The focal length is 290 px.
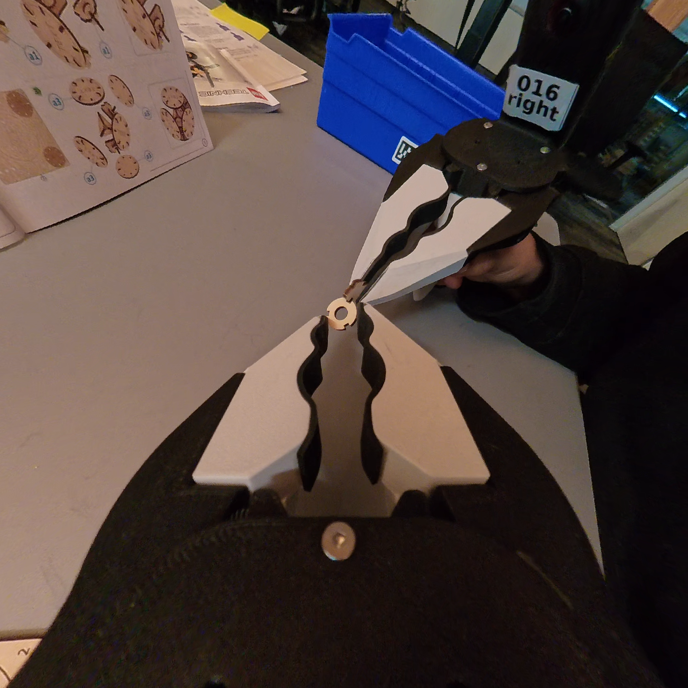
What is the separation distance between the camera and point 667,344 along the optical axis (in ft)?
0.774

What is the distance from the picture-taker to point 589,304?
0.273 meters

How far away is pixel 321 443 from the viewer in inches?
7.07

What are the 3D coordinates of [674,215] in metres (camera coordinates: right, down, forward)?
(2.941, -1.139, 2.565)

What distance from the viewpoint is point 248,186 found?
0.916 ft

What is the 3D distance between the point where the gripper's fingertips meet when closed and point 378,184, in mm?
294

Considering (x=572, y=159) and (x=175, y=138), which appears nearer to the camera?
(x=175, y=138)

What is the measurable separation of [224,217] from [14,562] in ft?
0.783

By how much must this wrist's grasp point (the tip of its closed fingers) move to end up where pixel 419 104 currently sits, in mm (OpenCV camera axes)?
(85, -254, 172)

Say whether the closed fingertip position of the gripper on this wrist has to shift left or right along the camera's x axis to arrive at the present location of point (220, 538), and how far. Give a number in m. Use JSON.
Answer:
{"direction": "left", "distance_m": 0.021}

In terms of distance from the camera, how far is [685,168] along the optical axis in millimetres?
2601

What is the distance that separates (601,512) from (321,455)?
235mm

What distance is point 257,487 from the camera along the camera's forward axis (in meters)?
0.063

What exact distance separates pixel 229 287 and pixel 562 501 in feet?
0.707

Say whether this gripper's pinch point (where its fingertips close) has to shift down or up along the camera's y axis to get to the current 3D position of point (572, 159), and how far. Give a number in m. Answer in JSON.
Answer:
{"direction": "up", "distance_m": 1.089}

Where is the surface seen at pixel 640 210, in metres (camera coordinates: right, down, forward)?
(2.992, -1.349, 2.909)

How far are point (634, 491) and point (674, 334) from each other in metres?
0.128

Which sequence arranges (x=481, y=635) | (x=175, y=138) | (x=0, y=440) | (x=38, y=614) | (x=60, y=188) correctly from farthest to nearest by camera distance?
(x=175, y=138)
(x=60, y=188)
(x=0, y=440)
(x=38, y=614)
(x=481, y=635)

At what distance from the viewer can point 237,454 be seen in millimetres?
69

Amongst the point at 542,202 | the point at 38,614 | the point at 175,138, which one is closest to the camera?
the point at 38,614

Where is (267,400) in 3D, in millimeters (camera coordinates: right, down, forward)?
(-22, 16, 84)

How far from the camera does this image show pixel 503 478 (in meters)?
0.064

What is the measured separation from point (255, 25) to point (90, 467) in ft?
2.346

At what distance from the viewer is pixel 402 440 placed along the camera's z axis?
72 millimetres

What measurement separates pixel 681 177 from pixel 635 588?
13.629 feet

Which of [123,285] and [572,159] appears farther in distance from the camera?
[572,159]

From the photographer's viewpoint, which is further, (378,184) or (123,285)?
(378,184)
